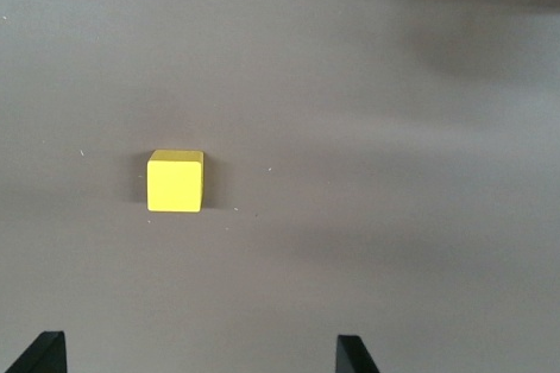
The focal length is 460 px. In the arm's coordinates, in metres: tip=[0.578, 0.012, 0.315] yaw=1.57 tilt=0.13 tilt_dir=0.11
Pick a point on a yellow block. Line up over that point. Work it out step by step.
Yellow block: pixel (176, 170)
Spot straight below the gripper: (217, 160)
Gap right in the picture ≈ -0.037 m
Gap up in the picture ≈ 0.001 m
Picture right, in the arm's axes = (cos(yaw), sin(yaw)) = (cos(1.57), sin(1.57)) = (0.001, 1.000)
Picture up, in the arm's axes = (-sin(yaw), cos(yaw)) = (-1.000, 0.001)
Move = gap right × picture right + gap up × picture up = -0.037 × (0.001, 1.000) + 0.001 × (-1.000, 0.001) = (-0.001, -0.037) m
New position = tip + move = (0.578, 0.012) + (-0.001, -0.037) = (0.577, -0.025) m
Length of the move = √((-0.001)² + (-0.037)²) = 0.037 m
Lined up before moving (within 0.02 m)? 0.037 ≥ 0.02, so no
